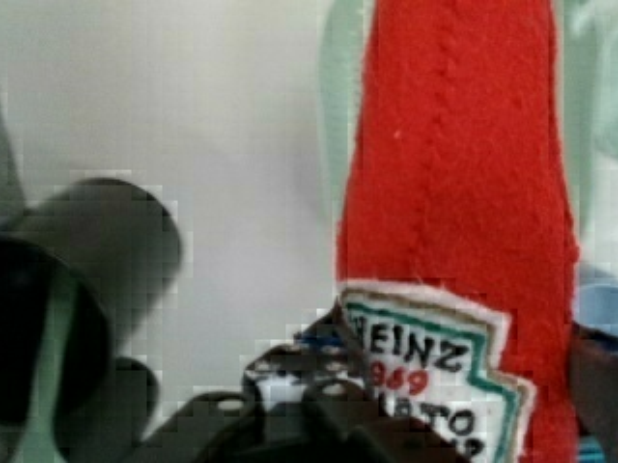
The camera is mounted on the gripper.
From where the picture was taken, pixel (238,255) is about 43.2 cm away.
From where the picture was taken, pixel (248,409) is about 10.3 cm away.
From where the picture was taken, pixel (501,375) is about 14.0 cm away.
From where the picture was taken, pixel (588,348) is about 13.9 cm away.
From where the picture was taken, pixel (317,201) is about 42.2 cm away.
